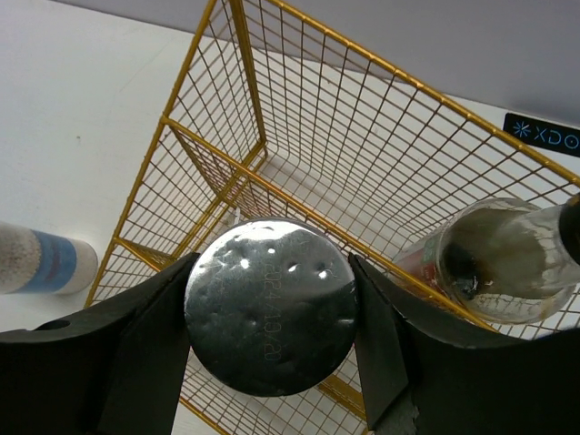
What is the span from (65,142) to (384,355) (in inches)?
17.76

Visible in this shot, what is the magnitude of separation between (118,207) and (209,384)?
0.217 m

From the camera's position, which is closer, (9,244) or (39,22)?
(9,244)

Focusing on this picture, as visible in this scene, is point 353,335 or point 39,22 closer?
point 353,335

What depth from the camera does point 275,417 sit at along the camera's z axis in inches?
13.74

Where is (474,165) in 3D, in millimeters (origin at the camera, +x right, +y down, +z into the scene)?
(208, -59, 400)

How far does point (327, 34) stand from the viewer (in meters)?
0.173

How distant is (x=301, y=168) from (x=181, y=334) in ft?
0.985

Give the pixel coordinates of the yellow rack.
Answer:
(244, 63)

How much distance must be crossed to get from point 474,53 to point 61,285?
0.461 meters

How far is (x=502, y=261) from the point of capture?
0.521 ft

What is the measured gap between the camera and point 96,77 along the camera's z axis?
43.2cm

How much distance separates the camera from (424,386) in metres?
0.066

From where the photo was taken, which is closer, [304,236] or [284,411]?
[304,236]

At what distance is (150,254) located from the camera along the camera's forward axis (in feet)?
0.929

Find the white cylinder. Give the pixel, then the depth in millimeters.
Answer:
(270, 306), 110 millimeters

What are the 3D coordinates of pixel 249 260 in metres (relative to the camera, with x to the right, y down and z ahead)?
(-0.013, 0.014, 0.113)

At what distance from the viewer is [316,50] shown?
16.26 inches

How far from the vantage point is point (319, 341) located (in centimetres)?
11.1
